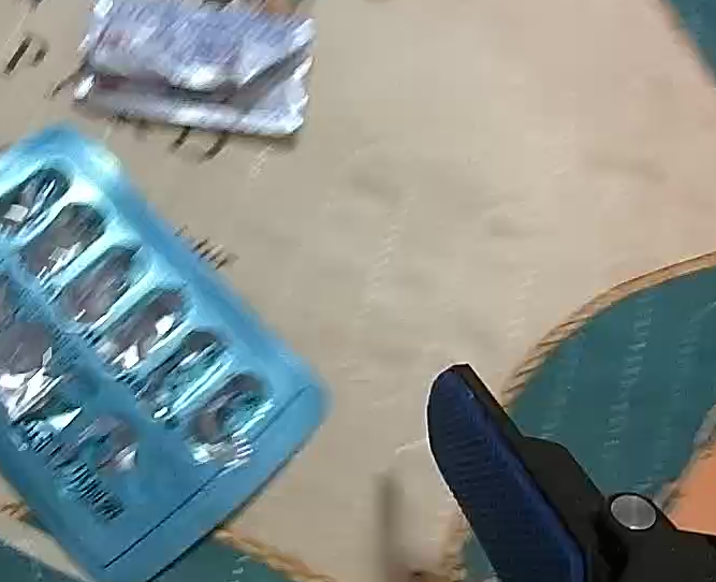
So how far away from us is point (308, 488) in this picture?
0.148 meters.
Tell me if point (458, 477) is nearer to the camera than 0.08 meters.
No.
